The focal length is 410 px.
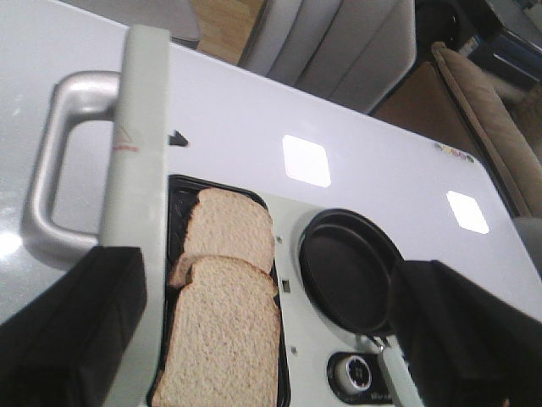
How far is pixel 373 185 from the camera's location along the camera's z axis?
2.530 ft

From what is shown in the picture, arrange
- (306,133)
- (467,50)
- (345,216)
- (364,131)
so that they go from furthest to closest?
1. (467,50)
2. (364,131)
3. (306,133)
4. (345,216)

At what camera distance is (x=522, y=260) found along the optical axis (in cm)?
88.1

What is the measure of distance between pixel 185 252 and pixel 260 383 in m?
0.140

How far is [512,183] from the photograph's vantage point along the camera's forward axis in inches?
53.80

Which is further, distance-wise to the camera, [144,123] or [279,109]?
[279,109]

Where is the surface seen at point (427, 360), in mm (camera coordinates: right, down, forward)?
(31, 35, 84)

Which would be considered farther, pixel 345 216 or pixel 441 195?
pixel 441 195

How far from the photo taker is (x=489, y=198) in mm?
972

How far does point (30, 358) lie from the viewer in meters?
0.067

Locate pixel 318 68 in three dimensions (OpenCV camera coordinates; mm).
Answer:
(146, -368, 1316)

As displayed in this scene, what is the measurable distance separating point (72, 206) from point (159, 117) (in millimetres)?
256

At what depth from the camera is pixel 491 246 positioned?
85.2 cm

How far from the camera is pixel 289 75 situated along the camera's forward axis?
1340 mm

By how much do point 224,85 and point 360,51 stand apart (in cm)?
68.6

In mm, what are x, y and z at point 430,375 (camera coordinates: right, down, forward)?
(31, 37, 82)

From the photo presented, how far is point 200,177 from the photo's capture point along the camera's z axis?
57.2cm

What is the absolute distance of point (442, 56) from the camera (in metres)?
1.711

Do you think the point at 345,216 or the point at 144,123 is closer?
the point at 144,123

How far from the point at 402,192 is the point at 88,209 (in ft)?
1.869

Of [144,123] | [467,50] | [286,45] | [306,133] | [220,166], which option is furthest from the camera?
[467,50]

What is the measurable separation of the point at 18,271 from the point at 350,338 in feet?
1.142

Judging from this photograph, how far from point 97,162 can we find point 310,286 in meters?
0.295
